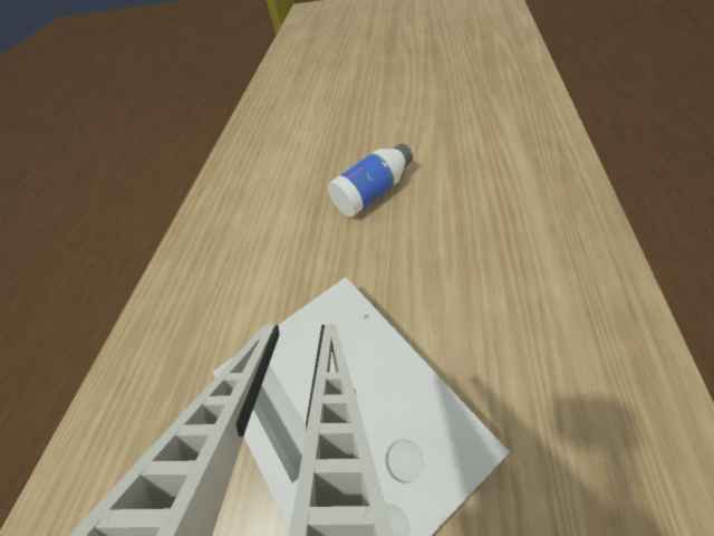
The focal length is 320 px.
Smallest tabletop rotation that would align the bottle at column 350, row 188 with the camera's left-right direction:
42 degrees
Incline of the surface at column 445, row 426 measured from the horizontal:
0 degrees
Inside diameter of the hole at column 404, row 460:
3 centimeters
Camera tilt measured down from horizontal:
55 degrees
